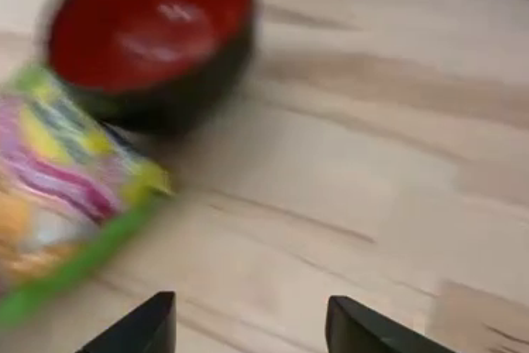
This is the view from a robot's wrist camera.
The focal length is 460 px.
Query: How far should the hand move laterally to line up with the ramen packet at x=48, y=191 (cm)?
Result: 9.2 cm to the left
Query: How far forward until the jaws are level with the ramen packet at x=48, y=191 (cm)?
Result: 12.8 cm
